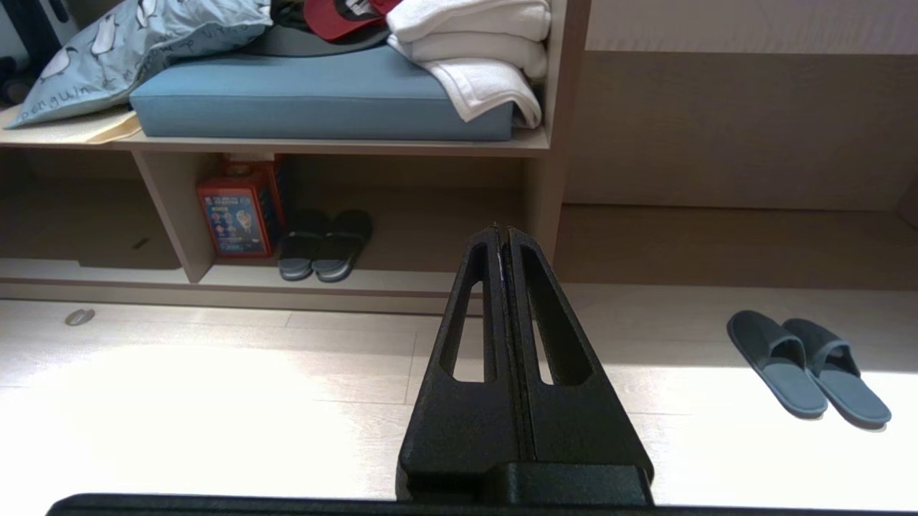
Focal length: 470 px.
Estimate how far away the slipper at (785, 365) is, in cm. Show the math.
Real size ≈ 26.3 cm
Edge pixels: (742, 311), (822, 412)
Size in the image = √((822 − 742)² + (412 − 311)²) = 129 px
Distance = focal length × real size ÷ size in the image = 470 × 26.3 ÷ 129 = 95.8 cm
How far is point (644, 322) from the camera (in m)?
1.11
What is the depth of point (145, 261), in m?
1.16
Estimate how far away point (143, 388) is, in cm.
95.6
